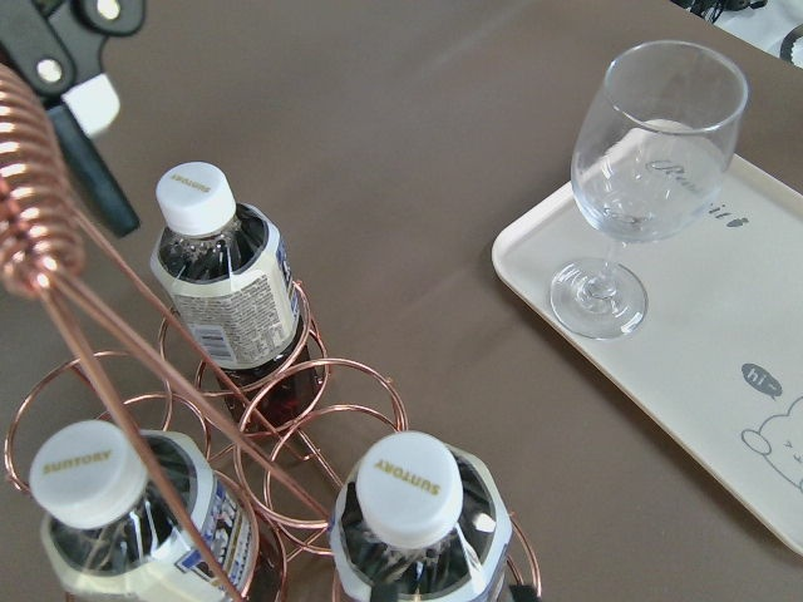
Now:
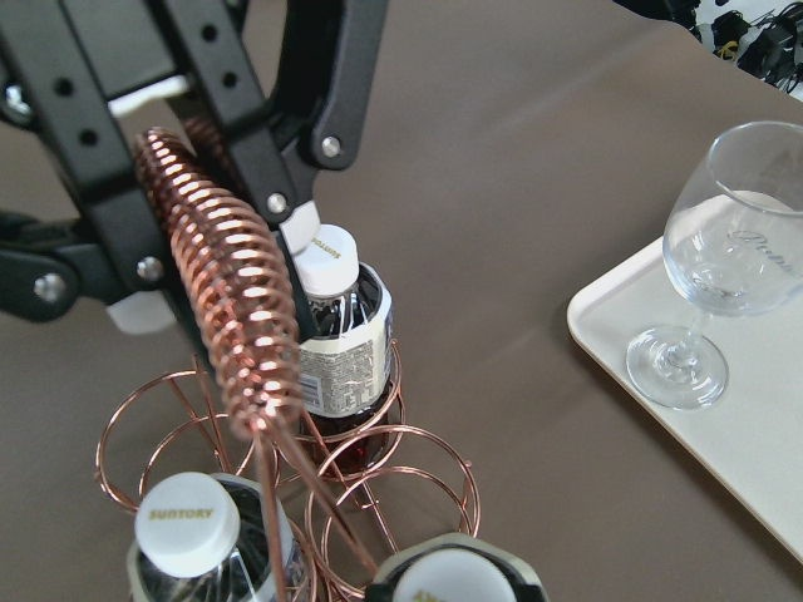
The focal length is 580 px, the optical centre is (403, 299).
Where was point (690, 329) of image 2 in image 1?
[607, 259]
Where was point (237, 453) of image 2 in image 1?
[157, 415]
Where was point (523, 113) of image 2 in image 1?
[447, 49]
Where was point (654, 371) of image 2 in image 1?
[576, 304]
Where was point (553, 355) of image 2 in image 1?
[479, 294]
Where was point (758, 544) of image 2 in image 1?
[674, 462]
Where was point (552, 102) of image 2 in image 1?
[476, 37]
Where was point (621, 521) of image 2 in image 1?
[546, 450]
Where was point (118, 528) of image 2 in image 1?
hidden
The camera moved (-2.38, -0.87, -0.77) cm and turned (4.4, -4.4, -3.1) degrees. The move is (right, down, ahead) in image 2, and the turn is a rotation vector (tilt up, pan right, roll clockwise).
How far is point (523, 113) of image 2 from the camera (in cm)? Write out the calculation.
Same point in image 1: (447, 49)
Lens distortion: small
Without the rotation = (447, 49) rotated by (-4.4, 4.4, 3.1) degrees = (502, 102)
Parallax in x = 502 - 523 = -21 px
Pixels from centre = 502 - 403 = 99 px
Depth = (focal length * move right - pixels from centre * move ahead) / parallax = (580 * (-2.38) - 99 * (-0.77)) / (-21) = (-1380.4 - (-76.23)) / (-21) = -1304.17 / (-21) = 62.1 cm
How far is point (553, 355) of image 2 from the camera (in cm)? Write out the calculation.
Same point in image 1: (479, 294)
Lens distortion: small
Without the rotation = (479, 294) rotated by (-4.4, 4.4, 3.1) degrees = (524, 344)
Parallax in x = 524 - 553 = -29 px
Pixels from centre = 524 - 403 = 121 px
Depth = (focal length * move right - pixels from centre * move ahead) / parallax = (580 * (-2.38) - 121 * (-0.77)) / (-29) = (-1380.4 - (-93.17)) / (-29) = -1287.23 / (-29) = 44.4 cm
